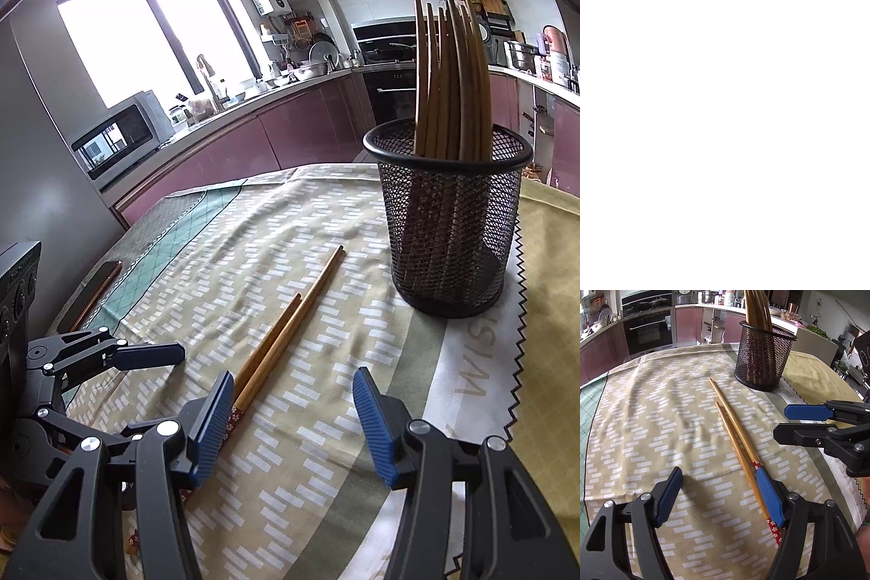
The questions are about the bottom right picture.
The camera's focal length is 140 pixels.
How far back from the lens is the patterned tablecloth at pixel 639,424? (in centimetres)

Approx. 14.8 cm.

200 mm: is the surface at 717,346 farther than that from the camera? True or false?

True.

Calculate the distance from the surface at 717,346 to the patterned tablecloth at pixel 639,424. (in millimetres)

Approx. 255 mm.

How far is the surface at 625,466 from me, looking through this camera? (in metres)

Approx. 0.115 m.

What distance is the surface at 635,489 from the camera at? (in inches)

Approx. 4.1 in.

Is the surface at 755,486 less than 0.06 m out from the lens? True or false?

False.

